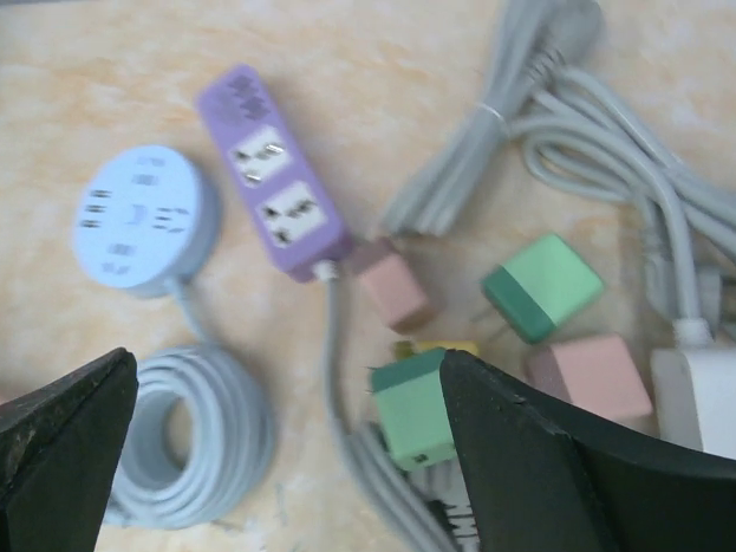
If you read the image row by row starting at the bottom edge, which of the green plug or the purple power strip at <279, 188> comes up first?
The green plug

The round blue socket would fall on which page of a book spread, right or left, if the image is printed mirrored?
Right

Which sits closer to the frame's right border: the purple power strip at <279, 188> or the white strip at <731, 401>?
The white strip

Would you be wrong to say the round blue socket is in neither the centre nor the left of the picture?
Yes

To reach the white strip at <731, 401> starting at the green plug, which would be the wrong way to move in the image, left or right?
Left

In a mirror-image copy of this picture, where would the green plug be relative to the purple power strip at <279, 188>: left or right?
Left

